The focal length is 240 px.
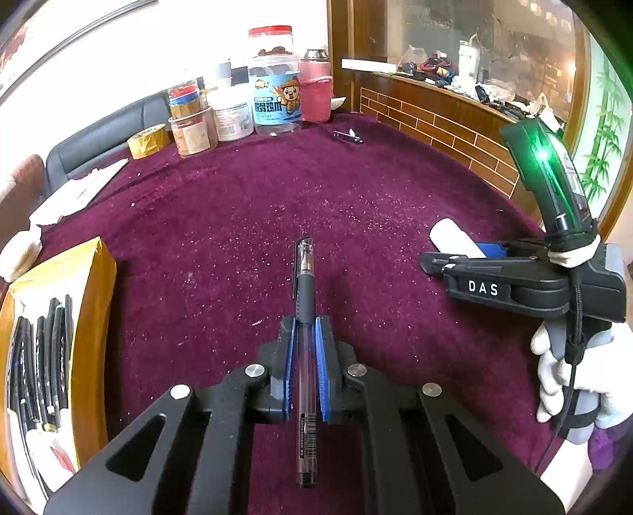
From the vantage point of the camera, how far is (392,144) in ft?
1.141

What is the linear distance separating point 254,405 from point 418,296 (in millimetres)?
162

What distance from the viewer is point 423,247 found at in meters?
0.221

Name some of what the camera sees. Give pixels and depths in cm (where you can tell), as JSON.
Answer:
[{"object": "purple bench", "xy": [237, 222], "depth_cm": 25.4}, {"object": "open yellow box", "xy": [93, 301]}, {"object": "pen", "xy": [306, 349], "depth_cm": 11.1}]

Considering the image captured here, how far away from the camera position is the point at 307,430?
79 mm

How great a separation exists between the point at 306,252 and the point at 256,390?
9.8 centimetres

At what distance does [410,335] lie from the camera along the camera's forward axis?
0.162 metres

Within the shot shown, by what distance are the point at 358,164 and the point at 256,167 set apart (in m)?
0.151

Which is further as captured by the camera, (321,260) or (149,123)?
(149,123)

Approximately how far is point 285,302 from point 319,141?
327 mm

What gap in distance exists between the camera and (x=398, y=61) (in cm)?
96.8

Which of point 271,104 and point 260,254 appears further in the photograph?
point 271,104

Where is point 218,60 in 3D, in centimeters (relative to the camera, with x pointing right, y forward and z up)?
(-56.5, 112.3, 131.3)

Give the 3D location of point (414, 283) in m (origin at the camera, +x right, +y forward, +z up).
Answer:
(0.094, 0.194, -0.019)

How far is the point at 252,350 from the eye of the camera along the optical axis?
16.0 cm

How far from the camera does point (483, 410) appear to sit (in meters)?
0.114

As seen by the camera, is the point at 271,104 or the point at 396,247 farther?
the point at 271,104

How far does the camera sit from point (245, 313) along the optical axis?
18.0 centimetres
